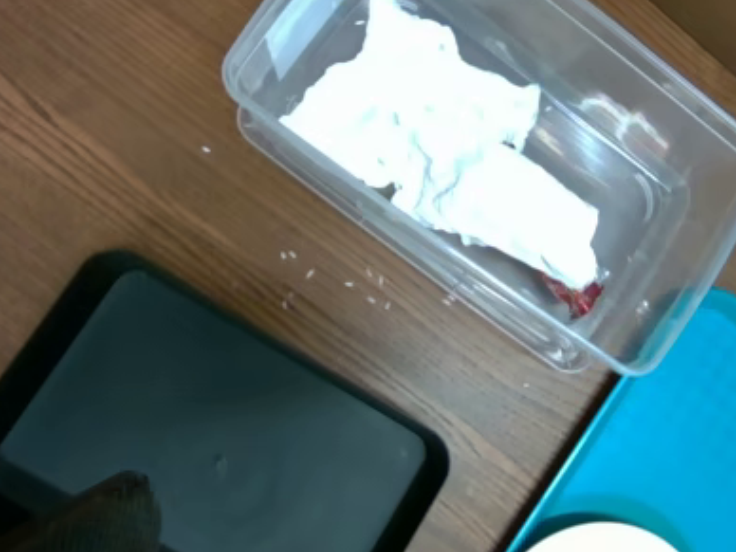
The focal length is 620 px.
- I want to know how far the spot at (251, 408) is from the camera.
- approximately 442 millimeters
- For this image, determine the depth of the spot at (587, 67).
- approximately 428 millimeters
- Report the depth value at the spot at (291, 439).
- approximately 441 millimeters
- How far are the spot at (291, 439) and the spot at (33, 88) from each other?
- approximately 300 millimeters
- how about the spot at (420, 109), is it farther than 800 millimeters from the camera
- no
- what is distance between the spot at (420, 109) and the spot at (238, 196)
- approximately 145 millimeters
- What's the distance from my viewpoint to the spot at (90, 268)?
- approximately 447 millimeters
